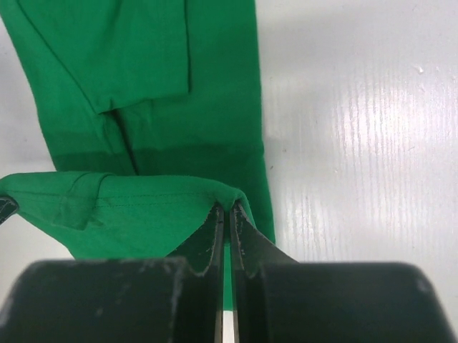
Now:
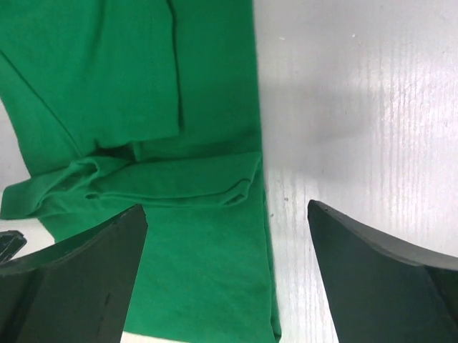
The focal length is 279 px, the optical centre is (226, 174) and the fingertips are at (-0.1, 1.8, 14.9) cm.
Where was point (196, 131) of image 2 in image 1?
[203, 93]
